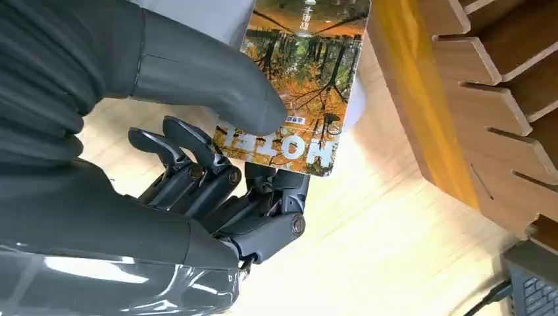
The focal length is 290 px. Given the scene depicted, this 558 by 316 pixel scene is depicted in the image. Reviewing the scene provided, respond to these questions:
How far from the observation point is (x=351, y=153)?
0.271 metres

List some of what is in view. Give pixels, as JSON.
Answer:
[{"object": "card", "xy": [299, 78]}]

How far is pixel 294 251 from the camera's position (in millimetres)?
292
